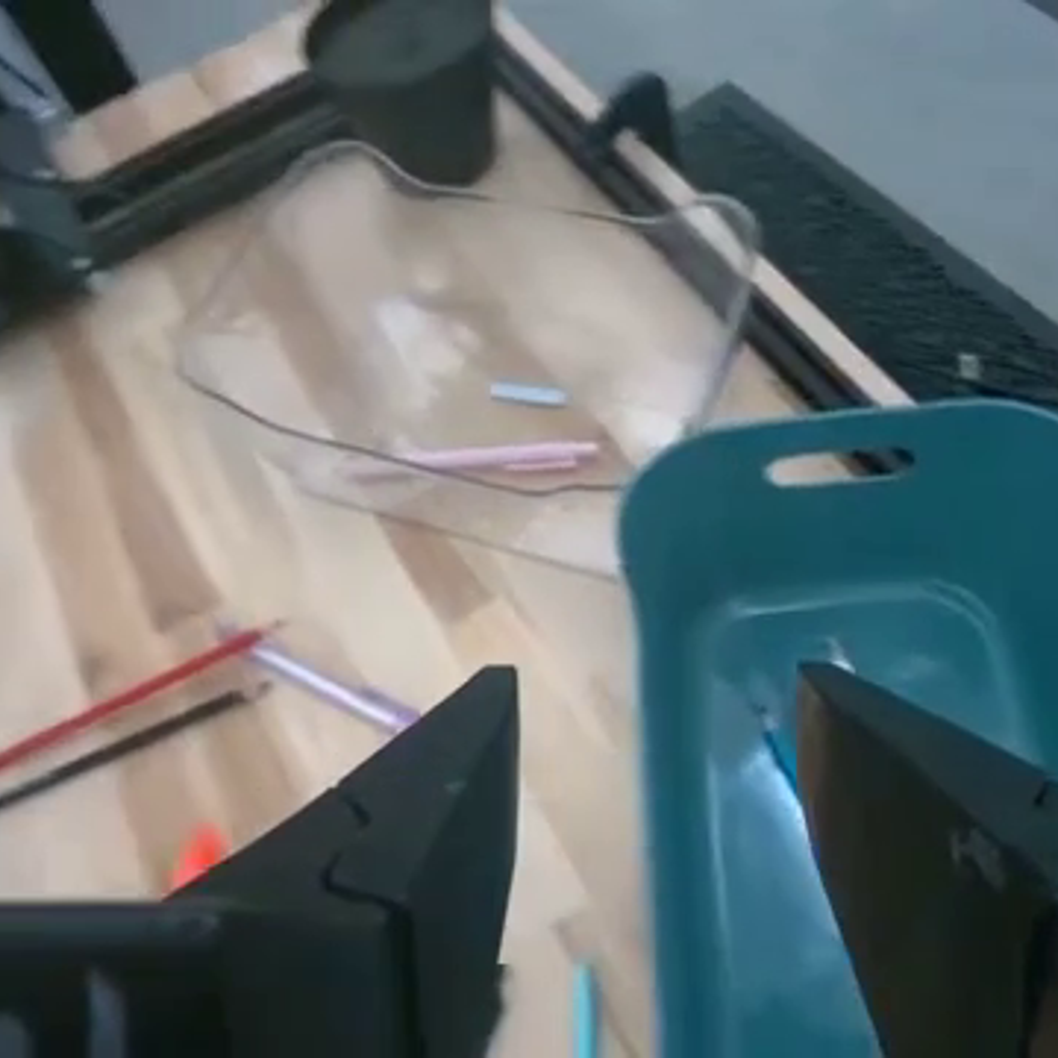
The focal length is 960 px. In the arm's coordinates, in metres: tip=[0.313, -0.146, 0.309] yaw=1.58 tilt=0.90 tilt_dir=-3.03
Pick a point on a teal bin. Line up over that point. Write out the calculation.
Teal bin: pixel (956, 574)
Spot straight below the gripper: (697, 977)
Error right in the picture ≈ 0.128 m
Error up in the picture ≈ 0.163 m
Picture right, in the arm's axes = (cos(yaw), sin(yaw)) = (cos(1.58), sin(1.58)) = (-0.009, 1.000)
Picture up, in the arm's axes = (-sin(yaw), cos(yaw)) = (-1.000, -0.009)
Move = error right · picture right + error up · picture up = 0.128 · (-0.009, 1.000) + 0.163 · (-1.000, -0.009) = (-0.164, 0.127) m
Goal = tip + move = (0.313, -0.146) + (-0.164, 0.127) = (0.149, -0.019) m
Distance to move = √((-0.164)² + 0.127²) = 0.207 m
Lined up before the move (within 0.02 m)? 0.207 ≥ 0.02, so no
